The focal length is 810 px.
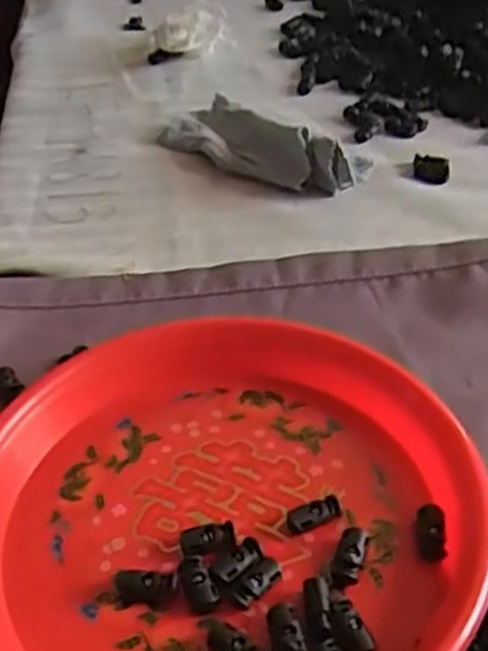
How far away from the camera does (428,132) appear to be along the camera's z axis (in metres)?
0.709

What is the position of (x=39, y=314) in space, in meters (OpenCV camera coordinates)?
(-0.136, -0.007, 0.542)

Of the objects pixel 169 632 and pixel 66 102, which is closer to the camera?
pixel 169 632

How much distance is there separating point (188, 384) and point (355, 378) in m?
0.098

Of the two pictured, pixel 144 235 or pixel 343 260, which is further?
pixel 144 235

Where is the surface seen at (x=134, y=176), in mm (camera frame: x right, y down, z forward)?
(-90, -121, 679)

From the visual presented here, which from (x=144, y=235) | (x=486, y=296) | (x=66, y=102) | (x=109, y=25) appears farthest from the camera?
(x=109, y=25)

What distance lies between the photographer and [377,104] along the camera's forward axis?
739 millimetres

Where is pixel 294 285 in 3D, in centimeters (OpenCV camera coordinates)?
(3.4, -2.6, 55.3)

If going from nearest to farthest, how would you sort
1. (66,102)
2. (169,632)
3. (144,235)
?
(169,632) < (144,235) < (66,102)

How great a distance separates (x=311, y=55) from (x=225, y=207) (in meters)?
0.257

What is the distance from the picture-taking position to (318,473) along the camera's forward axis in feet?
1.417

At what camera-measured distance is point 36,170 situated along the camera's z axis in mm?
687

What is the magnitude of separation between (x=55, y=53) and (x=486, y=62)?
0.454 meters

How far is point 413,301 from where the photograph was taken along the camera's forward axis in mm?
536

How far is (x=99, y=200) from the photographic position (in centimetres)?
65.5

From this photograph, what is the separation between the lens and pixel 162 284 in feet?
1.830

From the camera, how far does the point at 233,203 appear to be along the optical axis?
0.644m

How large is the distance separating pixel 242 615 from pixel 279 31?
26.41 inches

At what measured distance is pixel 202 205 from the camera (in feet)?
2.111

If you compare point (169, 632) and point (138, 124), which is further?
point (138, 124)

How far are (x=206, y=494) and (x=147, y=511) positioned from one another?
3.2 centimetres

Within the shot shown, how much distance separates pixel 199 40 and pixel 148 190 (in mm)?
238
